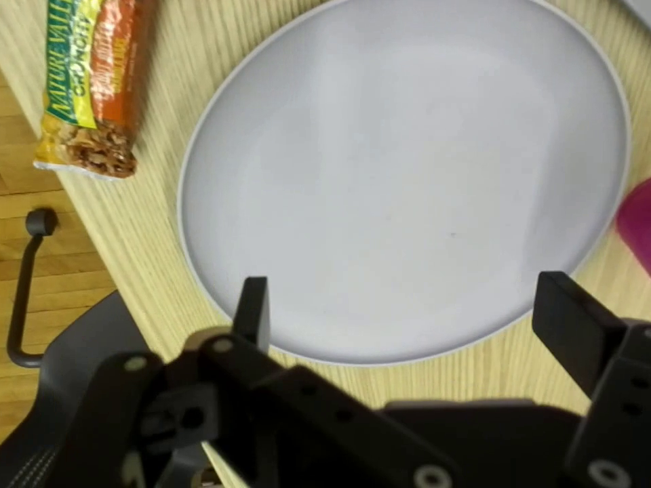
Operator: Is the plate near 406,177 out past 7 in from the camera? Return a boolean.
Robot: true
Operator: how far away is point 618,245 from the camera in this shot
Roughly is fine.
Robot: 14 in
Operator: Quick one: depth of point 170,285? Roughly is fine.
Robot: 13 in
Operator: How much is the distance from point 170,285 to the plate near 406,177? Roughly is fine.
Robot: 7 in
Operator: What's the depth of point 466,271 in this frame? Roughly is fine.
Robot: 13 in
